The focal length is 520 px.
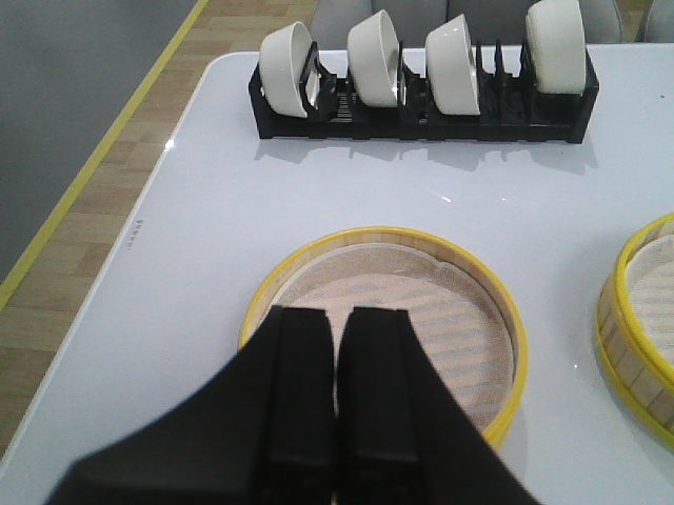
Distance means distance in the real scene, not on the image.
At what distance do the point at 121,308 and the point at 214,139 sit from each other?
0.270m

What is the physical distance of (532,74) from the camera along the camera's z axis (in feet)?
2.026

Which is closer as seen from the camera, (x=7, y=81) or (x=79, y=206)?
(x=7, y=81)

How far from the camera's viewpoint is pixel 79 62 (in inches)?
76.73

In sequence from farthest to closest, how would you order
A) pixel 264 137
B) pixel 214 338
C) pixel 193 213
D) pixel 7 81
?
pixel 7 81
pixel 264 137
pixel 193 213
pixel 214 338

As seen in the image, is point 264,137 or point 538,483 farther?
point 264,137

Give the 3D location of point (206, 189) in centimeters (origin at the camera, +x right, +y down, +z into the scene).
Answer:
(-15.8, -4.8, 62.6)

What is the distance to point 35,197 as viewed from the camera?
5.616 feet

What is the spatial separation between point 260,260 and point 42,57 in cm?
164.7

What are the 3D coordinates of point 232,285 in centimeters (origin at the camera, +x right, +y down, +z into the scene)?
(-10.8, 5.8, 52.7)

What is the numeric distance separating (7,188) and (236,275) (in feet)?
4.672

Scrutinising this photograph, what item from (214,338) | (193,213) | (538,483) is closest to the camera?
(538,483)

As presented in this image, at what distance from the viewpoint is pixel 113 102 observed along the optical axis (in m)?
2.135

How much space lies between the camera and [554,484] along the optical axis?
37.9cm

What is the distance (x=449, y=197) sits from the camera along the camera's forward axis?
58.5 cm

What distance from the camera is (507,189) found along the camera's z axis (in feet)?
1.917

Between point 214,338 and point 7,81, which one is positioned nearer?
point 214,338

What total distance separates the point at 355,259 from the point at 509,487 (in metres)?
0.426

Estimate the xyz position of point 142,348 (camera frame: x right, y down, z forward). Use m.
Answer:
(-0.183, 0.112, 0.486)

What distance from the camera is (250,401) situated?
0.262 feet

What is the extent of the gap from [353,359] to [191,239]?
0.505 meters

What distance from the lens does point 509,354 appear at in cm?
40.8

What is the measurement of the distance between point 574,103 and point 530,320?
28.1 cm
